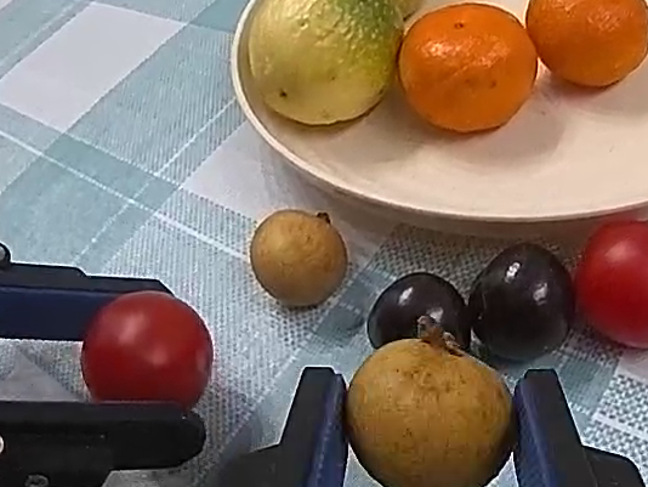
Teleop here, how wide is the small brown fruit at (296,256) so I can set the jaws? 2.6 centimetres.
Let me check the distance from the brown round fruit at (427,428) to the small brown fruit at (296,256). 8.8 centimetres.
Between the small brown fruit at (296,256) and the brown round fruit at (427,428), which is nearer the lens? The brown round fruit.
